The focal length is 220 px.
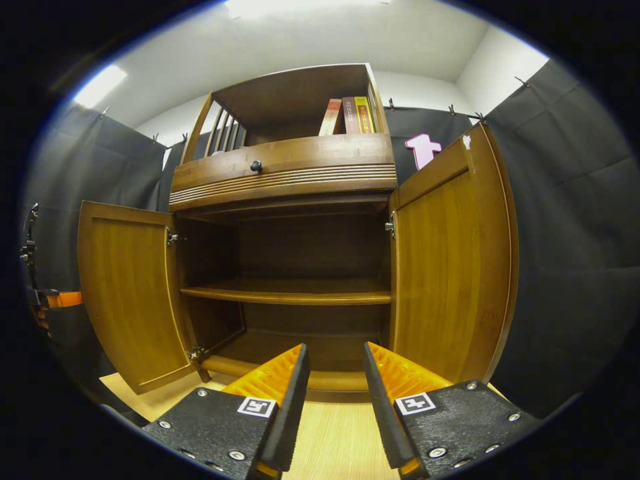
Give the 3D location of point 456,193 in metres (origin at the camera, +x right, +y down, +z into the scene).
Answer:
(0.134, -0.054, 0.176)

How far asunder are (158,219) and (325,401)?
0.769 metres

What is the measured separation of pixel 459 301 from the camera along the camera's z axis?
0.564 ft

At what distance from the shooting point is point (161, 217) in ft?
1.483

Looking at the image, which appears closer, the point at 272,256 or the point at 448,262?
the point at 448,262

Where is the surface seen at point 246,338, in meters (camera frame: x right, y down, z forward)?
(-0.320, 0.473, 0.787)

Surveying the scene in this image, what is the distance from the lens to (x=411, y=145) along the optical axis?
3.106 ft

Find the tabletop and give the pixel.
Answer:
(333, 440)

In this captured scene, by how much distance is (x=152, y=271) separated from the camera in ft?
1.377

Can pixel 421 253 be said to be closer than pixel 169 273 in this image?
Yes

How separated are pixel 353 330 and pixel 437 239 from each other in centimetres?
76.1

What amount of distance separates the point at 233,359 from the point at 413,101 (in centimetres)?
192.0

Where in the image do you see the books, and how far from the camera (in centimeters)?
[349,115], 60.1 centimeters

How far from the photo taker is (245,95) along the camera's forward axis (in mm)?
666

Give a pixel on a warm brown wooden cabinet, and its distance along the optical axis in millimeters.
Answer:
(299, 173), 425 millimeters

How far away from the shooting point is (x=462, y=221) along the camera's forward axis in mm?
170

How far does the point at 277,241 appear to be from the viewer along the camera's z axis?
0.881 meters

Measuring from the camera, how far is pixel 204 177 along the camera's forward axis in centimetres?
46.5

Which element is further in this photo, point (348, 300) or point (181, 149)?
point (181, 149)

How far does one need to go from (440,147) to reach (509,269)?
112.3cm

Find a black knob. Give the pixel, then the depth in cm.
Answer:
[256,166], 42.2 cm
